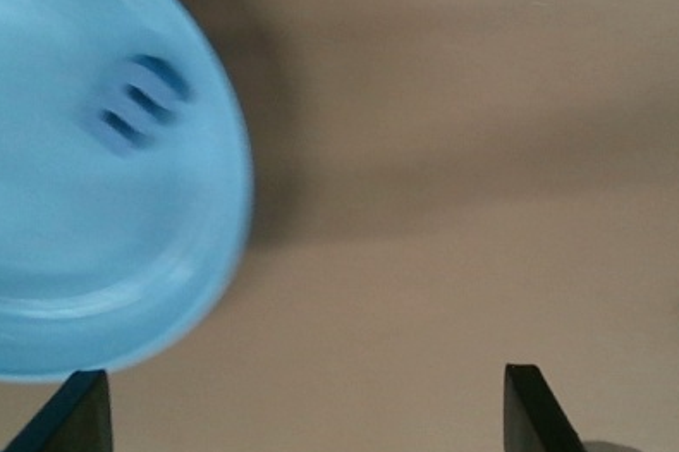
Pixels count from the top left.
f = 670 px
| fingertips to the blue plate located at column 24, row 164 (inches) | 6.2 |
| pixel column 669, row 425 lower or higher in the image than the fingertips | lower |
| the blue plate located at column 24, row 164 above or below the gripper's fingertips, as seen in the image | above |
